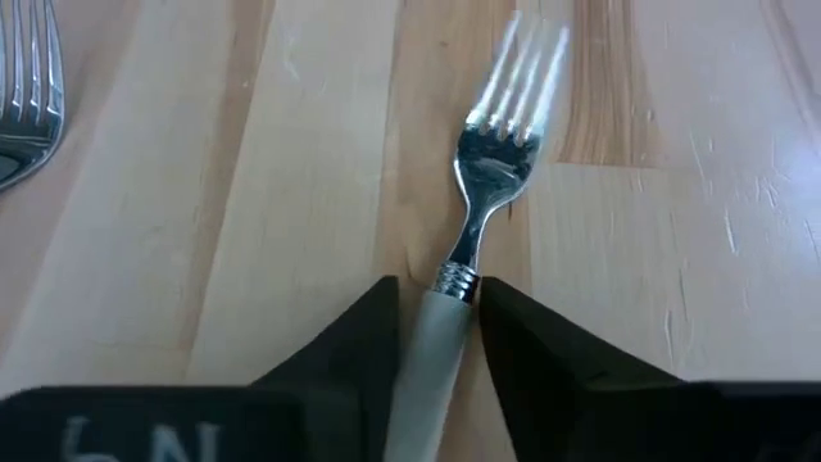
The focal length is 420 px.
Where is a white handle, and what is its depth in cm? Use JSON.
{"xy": [423, 390], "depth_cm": 8.0}
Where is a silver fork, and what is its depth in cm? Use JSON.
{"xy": [32, 114], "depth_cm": 10.1}
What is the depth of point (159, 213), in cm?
9.5
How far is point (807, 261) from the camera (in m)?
0.10
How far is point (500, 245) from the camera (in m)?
0.09
